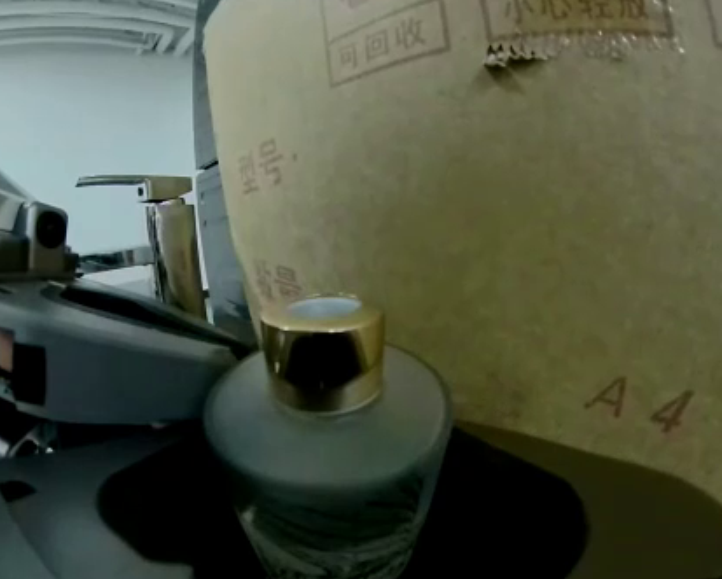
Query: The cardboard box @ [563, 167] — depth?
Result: Around 5.7 centimetres.
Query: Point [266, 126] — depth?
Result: Around 12.3 centimetres.
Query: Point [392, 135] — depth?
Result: Around 8.3 centimetres.
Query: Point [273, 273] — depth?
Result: Around 16.5 centimetres.
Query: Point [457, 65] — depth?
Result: Around 6.2 centimetres.
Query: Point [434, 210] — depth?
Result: Around 8.5 centimetres.
